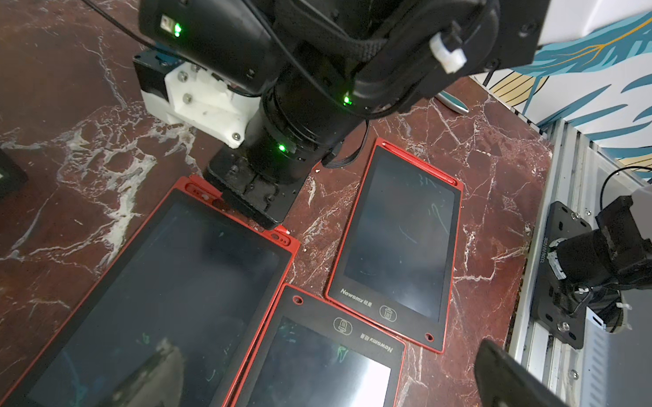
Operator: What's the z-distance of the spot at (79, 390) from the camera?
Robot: Approx. 9.2 inches.
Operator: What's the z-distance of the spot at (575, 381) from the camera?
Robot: Approx. 14.4 inches.
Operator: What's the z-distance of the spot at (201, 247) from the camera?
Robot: Approx. 11.6 inches.
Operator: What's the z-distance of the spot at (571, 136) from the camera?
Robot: Approx. 22.6 inches.
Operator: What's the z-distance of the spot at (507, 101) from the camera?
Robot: Approx. 24.4 inches.
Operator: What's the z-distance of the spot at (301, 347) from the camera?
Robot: Approx. 11.4 inches.
